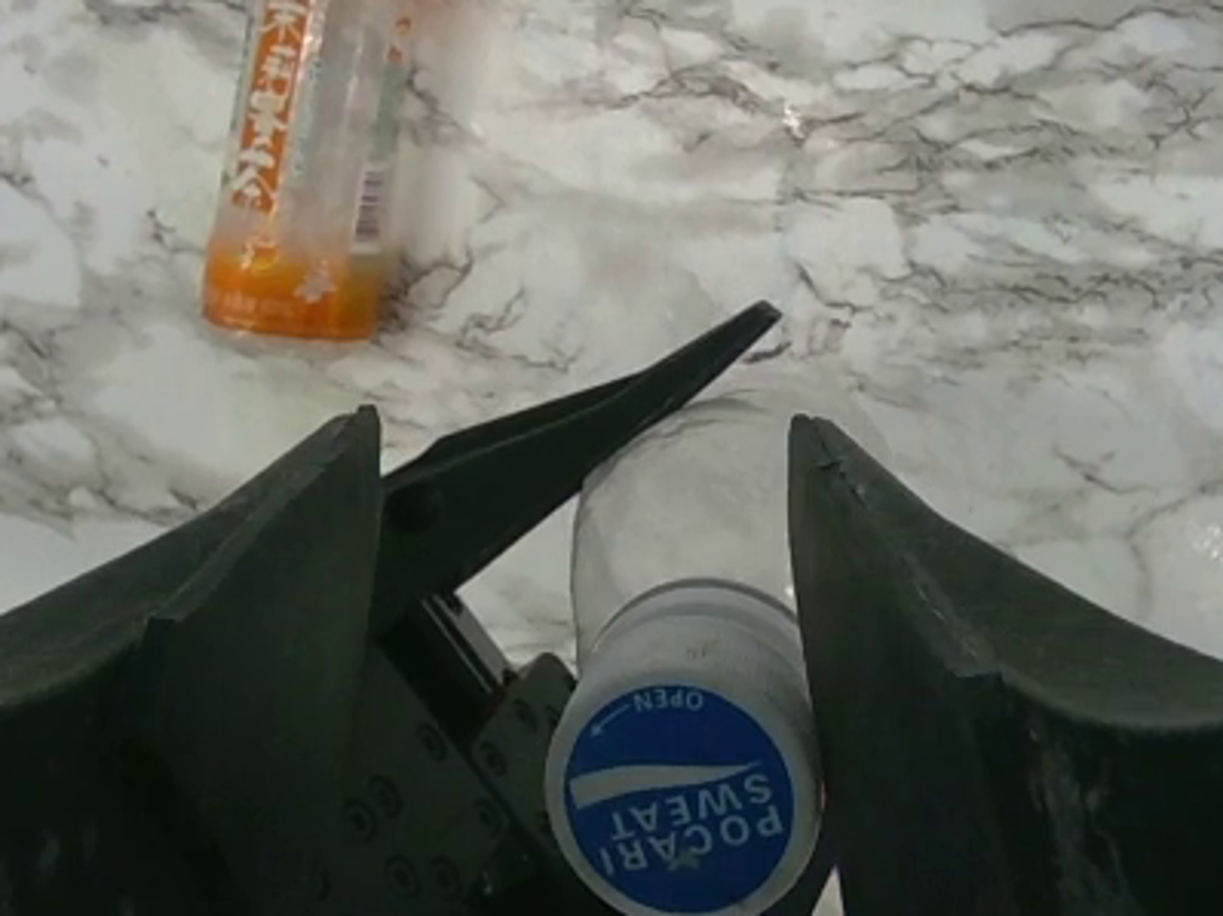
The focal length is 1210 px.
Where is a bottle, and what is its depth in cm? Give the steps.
Location: (301, 243)
Opposite edges: (253, 28), (407, 51)
Apparent span = sqrt((407 - 253)^2 + (51 - 28)^2) = 156 px
Physical span ≈ 5.4 cm
Distance from the camera = focal length * physical span / apparent span = 1210 * 5.4 / 156 = 41.9 cm
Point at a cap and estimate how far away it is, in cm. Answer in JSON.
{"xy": [681, 785], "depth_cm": 12.4}
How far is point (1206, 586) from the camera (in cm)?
41.6
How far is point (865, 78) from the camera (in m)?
0.434
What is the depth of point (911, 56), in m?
0.429
